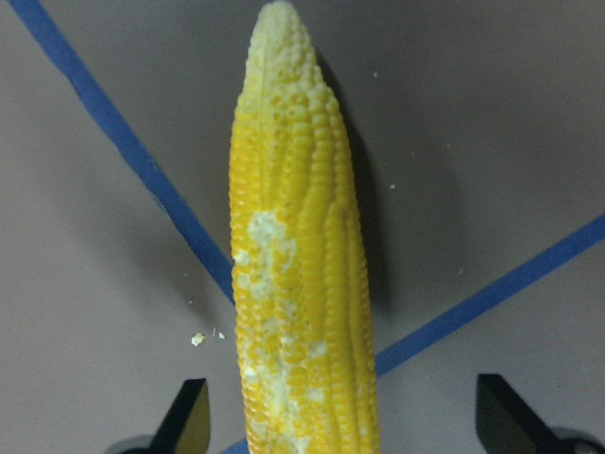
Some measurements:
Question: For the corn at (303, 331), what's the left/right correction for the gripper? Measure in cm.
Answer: Estimate: 1.3 cm left.

